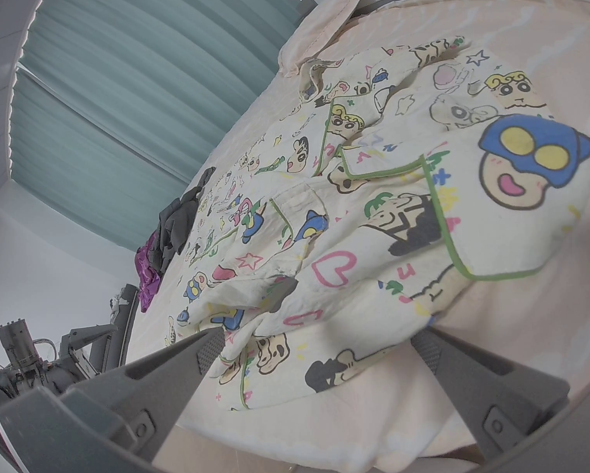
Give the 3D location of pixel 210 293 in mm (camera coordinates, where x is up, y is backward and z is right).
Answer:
(-39, -130, -58)

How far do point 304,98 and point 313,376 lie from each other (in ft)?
1.206

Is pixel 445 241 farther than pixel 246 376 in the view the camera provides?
No

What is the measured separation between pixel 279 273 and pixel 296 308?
0.028 metres

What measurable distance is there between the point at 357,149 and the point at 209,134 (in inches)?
69.53

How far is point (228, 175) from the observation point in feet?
1.460

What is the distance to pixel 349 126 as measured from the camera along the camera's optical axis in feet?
0.546

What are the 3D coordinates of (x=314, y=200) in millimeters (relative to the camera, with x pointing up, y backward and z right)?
(28, -156, 15)

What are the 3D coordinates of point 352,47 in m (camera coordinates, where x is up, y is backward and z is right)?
(0.422, -0.329, 0.120)

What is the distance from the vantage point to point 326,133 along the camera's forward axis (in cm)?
16.8

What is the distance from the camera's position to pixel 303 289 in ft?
0.325

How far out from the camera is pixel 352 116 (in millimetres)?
172

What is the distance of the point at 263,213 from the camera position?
17.3cm

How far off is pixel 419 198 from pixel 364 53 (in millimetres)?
250

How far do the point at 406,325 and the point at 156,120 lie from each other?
199.0cm

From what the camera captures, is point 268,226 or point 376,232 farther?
point 268,226

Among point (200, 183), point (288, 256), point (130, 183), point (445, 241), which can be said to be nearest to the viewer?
point (445, 241)

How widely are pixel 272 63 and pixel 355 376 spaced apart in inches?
67.71

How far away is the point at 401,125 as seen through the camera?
11.3 cm

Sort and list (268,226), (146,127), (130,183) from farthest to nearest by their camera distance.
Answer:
(130,183) → (146,127) → (268,226)

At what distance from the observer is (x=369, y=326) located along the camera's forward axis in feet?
0.297

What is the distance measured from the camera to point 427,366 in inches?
2.76

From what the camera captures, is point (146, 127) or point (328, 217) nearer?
point (328, 217)
